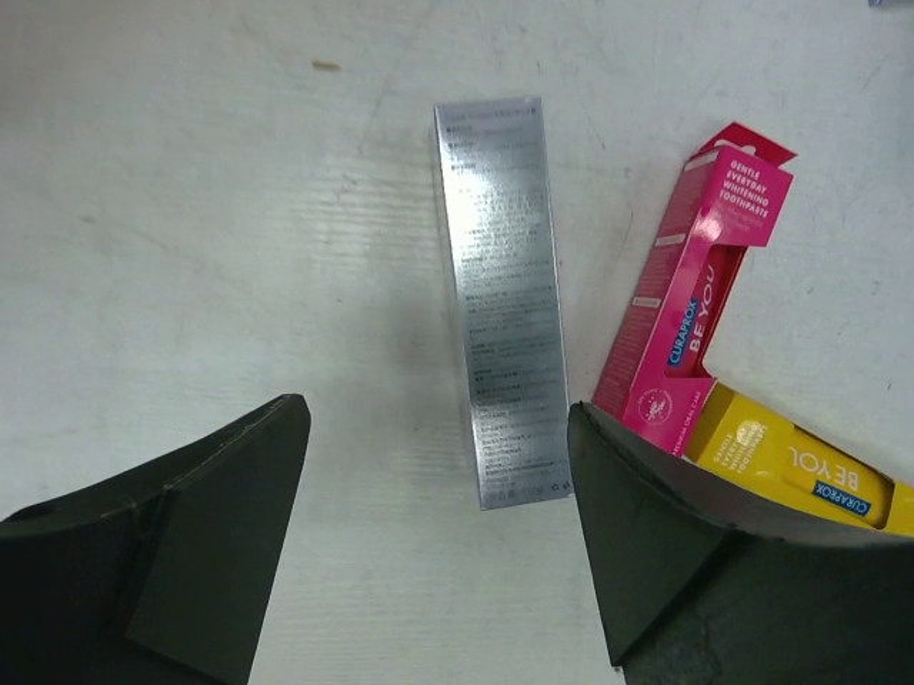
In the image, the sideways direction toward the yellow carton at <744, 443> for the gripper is right.
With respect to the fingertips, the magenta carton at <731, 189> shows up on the right side of the frame.
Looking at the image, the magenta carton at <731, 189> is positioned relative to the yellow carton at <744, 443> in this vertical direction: up.
